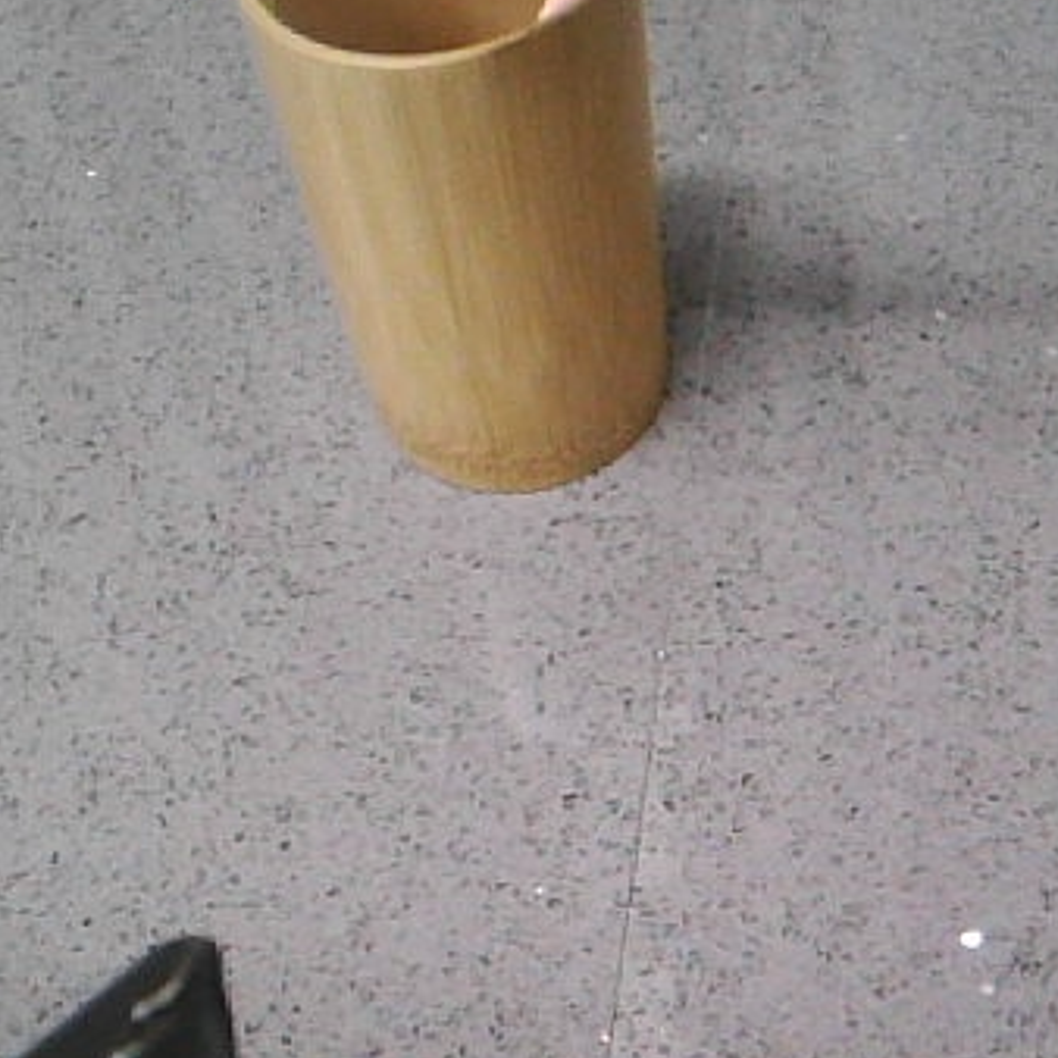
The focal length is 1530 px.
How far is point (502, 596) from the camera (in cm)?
37.4
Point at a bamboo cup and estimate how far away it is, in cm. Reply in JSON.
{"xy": [464, 133], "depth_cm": 29.2}
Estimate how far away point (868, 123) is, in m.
0.465
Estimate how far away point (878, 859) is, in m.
0.330
